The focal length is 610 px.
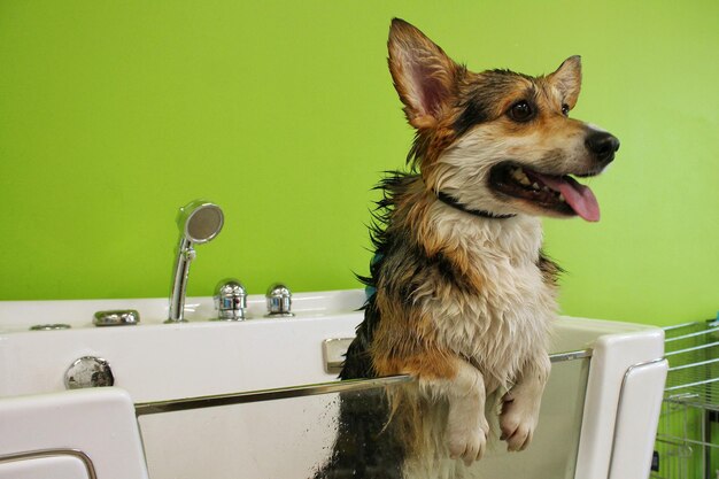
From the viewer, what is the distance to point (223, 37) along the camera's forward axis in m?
1.42

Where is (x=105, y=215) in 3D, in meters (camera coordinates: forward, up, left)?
(1.31, 0.05, 0.54)

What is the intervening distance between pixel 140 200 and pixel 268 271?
0.33m

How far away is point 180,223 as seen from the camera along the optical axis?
1145mm

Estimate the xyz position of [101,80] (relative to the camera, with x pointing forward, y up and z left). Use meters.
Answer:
(1.30, 0.34, 0.55)

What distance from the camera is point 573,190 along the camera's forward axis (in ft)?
2.14

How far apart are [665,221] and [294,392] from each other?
190cm

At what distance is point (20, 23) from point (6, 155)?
0.27 metres

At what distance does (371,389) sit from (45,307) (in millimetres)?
831

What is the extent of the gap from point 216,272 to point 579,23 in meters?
1.36

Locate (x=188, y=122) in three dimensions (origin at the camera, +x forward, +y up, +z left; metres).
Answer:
(1.38, 0.26, 0.38)

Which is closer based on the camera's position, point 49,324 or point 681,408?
point 49,324

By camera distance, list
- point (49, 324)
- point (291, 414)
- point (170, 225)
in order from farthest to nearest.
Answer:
point (170, 225)
point (49, 324)
point (291, 414)

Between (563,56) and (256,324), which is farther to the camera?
(563,56)

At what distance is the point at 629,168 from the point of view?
2.01 metres

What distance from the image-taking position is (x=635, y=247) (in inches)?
79.5

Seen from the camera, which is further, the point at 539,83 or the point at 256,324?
the point at 256,324

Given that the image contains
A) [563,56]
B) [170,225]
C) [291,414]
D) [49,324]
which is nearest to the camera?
[291,414]

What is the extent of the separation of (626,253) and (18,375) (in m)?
1.74

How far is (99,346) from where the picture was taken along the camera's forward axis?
112cm

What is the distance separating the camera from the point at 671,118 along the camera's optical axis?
83.4 inches

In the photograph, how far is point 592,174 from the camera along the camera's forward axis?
647 mm

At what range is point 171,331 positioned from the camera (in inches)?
46.3
